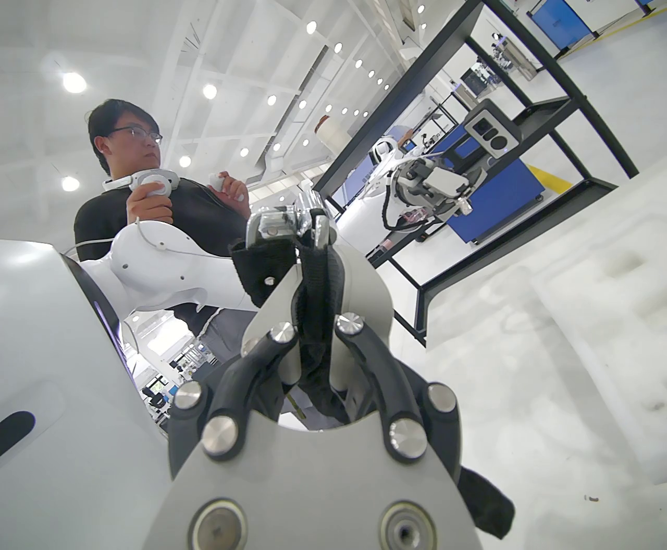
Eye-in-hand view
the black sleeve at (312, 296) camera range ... 11 cm.
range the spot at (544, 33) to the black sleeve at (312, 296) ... 402 cm.
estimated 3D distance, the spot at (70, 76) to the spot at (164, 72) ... 118 cm.
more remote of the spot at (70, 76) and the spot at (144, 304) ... The spot at (70, 76).
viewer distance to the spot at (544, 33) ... 228 cm.
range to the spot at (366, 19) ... 437 cm.
